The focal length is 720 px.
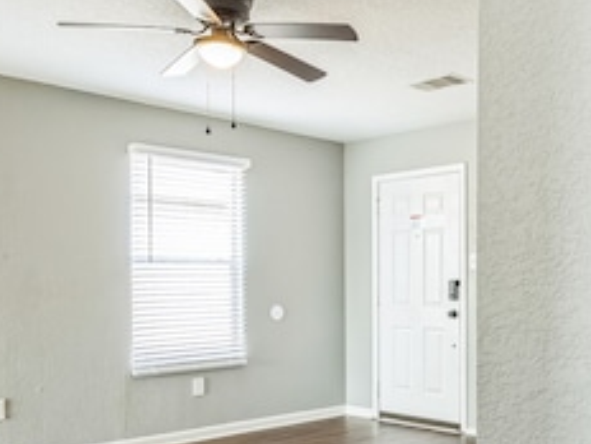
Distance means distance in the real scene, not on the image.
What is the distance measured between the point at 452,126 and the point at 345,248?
5.33 ft

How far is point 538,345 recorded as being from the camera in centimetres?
99

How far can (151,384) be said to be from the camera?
5.66 m

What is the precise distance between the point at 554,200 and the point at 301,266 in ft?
18.5

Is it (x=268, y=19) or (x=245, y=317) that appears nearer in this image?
(x=268, y=19)

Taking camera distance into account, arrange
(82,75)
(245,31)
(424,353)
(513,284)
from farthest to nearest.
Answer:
(424,353), (82,75), (245,31), (513,284)

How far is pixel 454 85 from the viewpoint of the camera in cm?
487

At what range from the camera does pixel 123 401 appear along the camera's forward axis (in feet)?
18.1

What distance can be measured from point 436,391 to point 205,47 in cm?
360

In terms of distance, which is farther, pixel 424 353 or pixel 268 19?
pixel 424 353

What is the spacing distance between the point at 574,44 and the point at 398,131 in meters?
5.41

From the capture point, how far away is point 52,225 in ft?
17.5

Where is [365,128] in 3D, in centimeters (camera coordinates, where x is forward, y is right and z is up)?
(628, 64, 78)

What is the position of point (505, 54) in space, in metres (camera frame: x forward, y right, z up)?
(1.06, 0.32, 0.25)

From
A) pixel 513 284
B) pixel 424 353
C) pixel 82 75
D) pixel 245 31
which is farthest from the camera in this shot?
pixel 424 353

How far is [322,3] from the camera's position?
144 inches

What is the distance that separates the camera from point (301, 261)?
6.60m

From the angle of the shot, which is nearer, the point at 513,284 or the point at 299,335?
the point at 513,284

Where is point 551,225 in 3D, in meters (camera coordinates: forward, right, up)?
(0.98, 0.37, 0.00)

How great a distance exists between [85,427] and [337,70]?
3005 millimetres

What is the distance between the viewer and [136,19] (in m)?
4.02

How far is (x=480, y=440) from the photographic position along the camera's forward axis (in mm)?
1041

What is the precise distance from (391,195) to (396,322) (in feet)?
3.74
